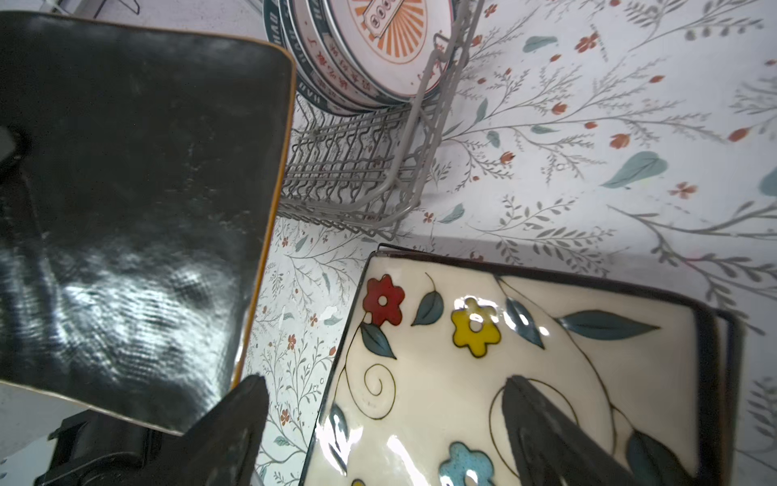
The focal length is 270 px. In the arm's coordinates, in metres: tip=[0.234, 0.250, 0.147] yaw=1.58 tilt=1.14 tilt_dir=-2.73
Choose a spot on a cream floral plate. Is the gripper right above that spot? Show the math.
Cream floral plate: pixel (454, 325)
Where the gripper would land: (492, 396)
Error right in the image ≈ -0.018 m
Error up in the image ≈ 0.040 m
Image right, in the arm's axes = (cos(yaw), sin(yaw)) = (cos(1.58), sin(1.58)) = (-0.009, 1.000)
Image up, in the arm's axes = (-sin(yaw), cos(yaw)) = (-1.000, -0.009)
Move = error right × image right + error up × image up = -0.018 × (-0.009, 1.000) + 0.040 × (-1.000, -0.009) = (-0.040, -0.018) m
Target = tip + move = (0.234, 0.250) + (-0.040, -0.018) = (0.194, 0.232) m
Distance to move = √((-0.040)² + (-0.018)²) = 0.044 m
Lined up (within 0.02 m)? 0.044 ≥ 0.02, so no
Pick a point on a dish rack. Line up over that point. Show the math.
Dish rack: pixel (360, 160)
Where the gripper would land: (492, 396)
Error right in the image ≈ -0.137 m
Error up in the image ≈ 0.271 m
Image right, in the arm's axes = (cos(yaw), sin(yaw)) = (cos(1.58), sin(1.58)) = (-0.009, 1.000)
Image up, in the arm's axes = (-sin(yaw), cos(yaw)) = (-1.000, -0.009)
Move = error right × image right + error up × image up = -0.137 × (-0.009, 1.000) + 0.271 × (-1.000, -0.009) = (-0.270, -0.139) m
Target = tip + move = (0.234, 0.250) + (-0.270, -0.139) = (-0.036, 0.111) m
Distance to move = √((-0.270)² + (-0.139)²) = 0.304 m
Lined up to begin with (within 0.02 m)? 0.304 ≥ 0.02, so no
